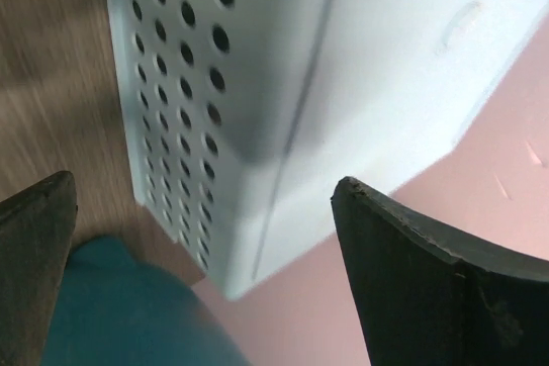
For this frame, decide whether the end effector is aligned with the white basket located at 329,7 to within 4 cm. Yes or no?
No

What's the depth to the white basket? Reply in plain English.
Looking through the camera, the white basket is about 11.0 cm away.

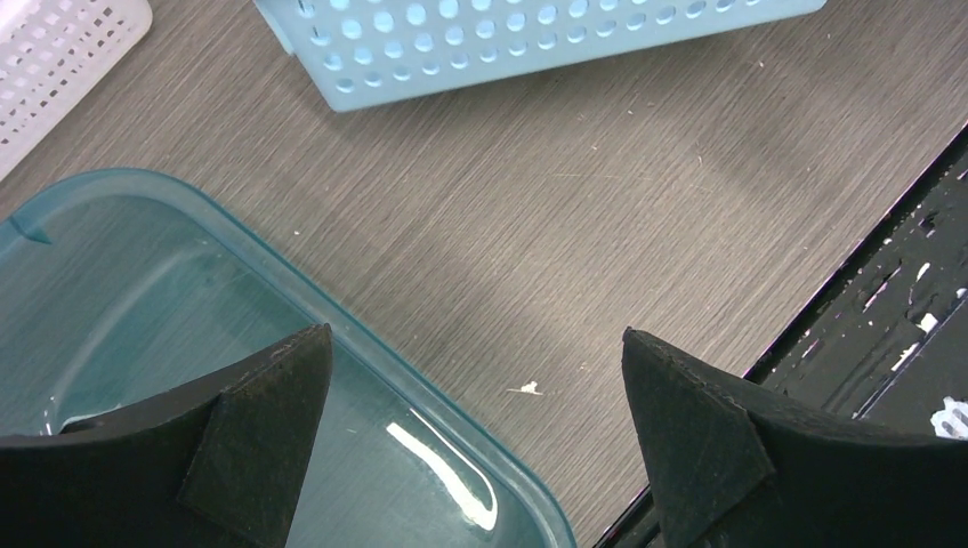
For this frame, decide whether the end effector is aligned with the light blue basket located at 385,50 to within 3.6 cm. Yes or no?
No

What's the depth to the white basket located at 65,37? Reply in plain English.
Looking through the camera, the white basket located at 65,37 is about 32.0 cm away.

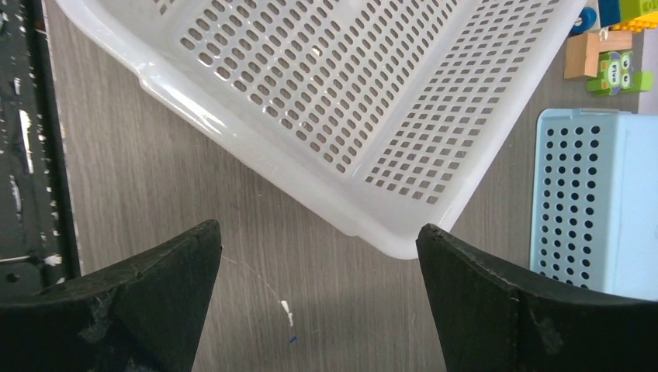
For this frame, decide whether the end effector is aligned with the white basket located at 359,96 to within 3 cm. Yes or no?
No

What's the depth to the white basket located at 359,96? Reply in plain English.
Looking through the camera, the white basket located at 359,96 is about 31.0 cm away.

